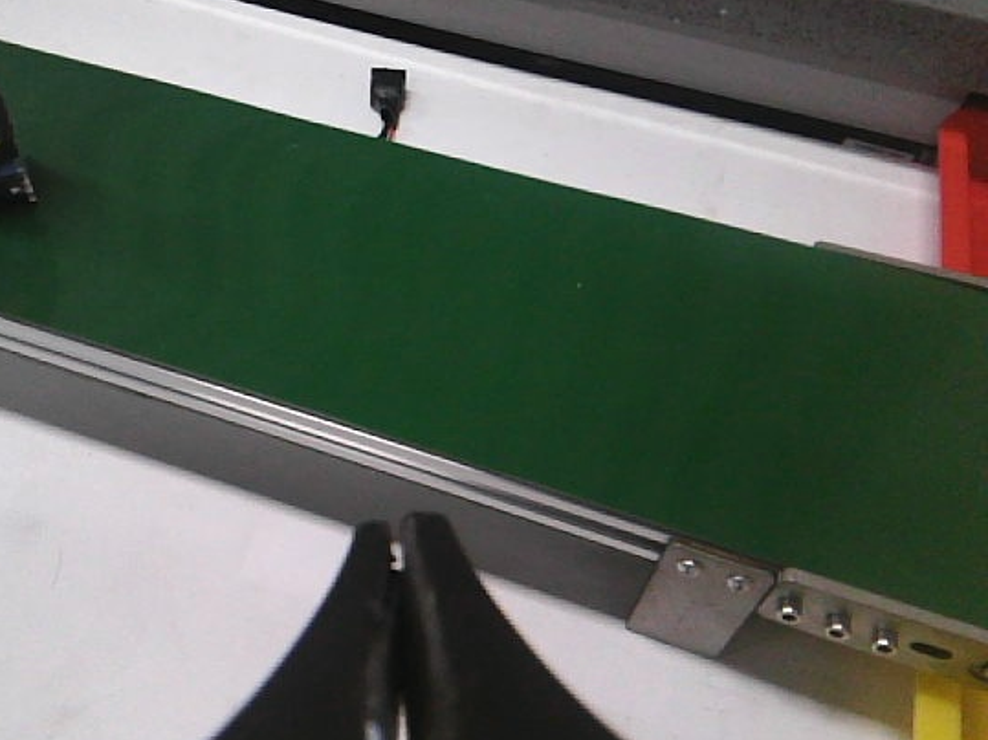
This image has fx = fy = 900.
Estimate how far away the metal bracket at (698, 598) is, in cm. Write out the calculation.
Real span ≈ 3.3 cm
Edge pixels: (652, 575), (743, 620)
Apparent span = √((743 - 652)² + (620 - 575)²) = 102 px
Depth = focal length · real span / apparent span = 900 · 3.3 / 102 = 29.1 cm
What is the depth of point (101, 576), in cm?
34.5
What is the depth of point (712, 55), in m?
0.510
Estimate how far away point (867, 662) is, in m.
0.330
